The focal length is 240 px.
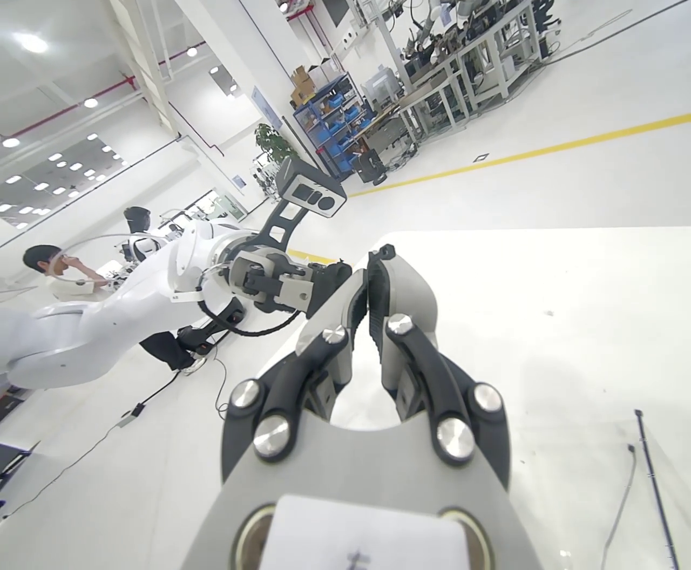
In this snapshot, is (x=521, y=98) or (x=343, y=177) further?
(x=343, y=177)

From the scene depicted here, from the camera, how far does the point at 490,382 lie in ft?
1.016

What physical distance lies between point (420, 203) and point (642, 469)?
2.421 metres

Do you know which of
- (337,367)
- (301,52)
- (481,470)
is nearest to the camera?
(481,470)

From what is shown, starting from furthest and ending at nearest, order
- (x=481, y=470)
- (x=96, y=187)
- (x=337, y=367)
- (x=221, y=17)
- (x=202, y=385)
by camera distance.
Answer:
(x=96, y=187), (x=221, y=17), (x=202, y=385), (x=337, y=367), (x=481, y=470)

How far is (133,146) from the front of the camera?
554.9 cm

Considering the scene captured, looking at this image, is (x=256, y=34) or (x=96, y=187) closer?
(x=256, y=34)

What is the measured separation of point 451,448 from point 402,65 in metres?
4.694

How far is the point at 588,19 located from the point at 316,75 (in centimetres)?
408.6

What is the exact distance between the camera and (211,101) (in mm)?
5760

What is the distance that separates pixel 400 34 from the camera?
3.556 meters

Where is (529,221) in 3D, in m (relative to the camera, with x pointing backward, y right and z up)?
(-1.440, 0.980, 0.274)

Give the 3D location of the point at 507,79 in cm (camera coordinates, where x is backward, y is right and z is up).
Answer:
(-307.1, 180.5, 239.2)

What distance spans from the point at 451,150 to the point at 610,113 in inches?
60.62

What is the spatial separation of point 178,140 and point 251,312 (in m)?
5.624

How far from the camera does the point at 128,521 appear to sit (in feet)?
4.954

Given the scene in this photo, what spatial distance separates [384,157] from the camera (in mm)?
4240

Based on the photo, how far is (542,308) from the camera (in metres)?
0.341

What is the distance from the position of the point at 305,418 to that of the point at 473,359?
1.114 feet

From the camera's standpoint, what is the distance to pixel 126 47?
4854 millimetres

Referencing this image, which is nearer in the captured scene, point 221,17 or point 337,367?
point 337,367

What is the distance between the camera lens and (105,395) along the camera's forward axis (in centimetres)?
334.4

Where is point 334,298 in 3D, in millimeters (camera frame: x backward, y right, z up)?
(-101, -13, -13)
